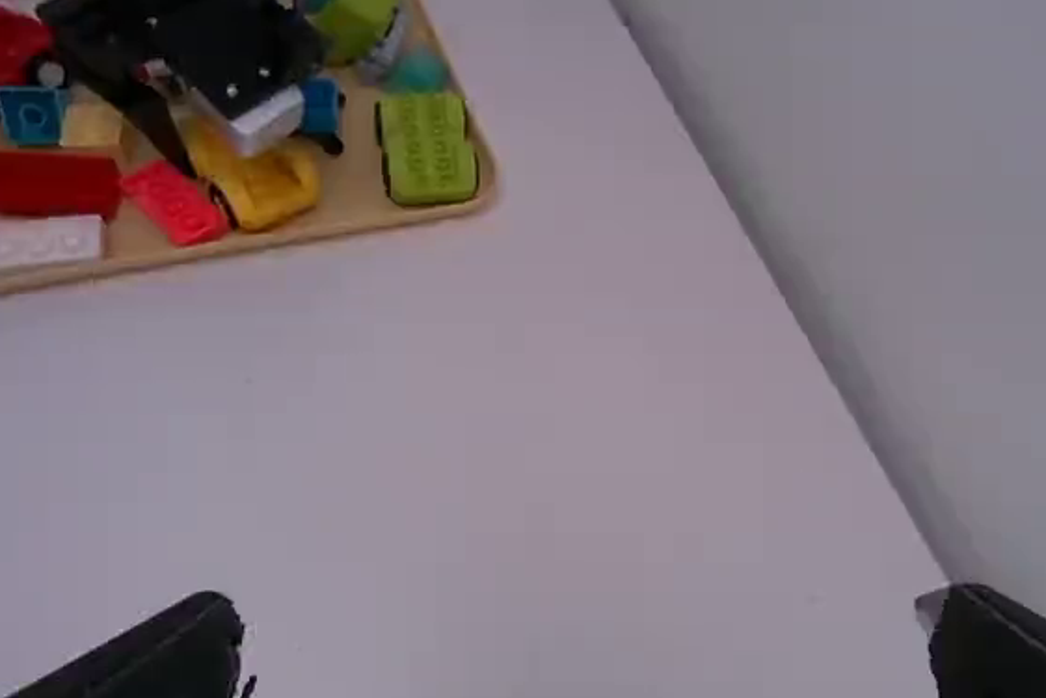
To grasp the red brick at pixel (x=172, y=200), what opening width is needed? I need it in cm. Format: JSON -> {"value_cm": 3}
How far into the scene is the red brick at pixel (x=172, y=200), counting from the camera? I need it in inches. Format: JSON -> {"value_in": 17}
